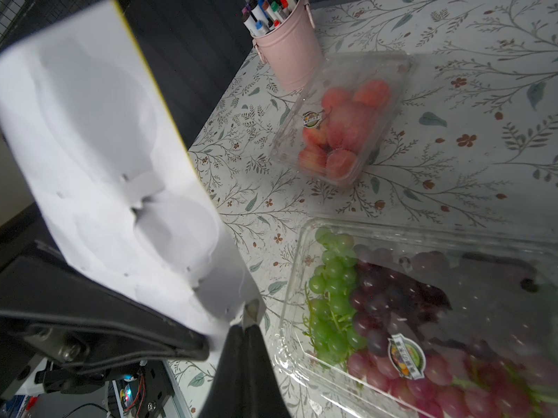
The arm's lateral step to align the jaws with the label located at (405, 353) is 10.5 cm right.
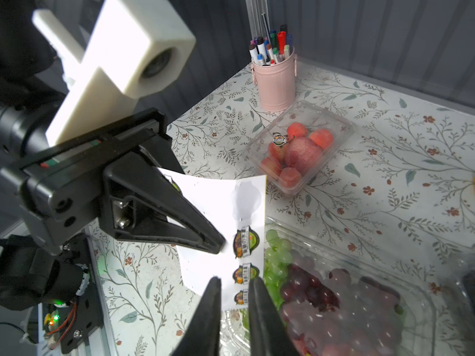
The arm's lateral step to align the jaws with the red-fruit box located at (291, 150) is 8.8 cm right.
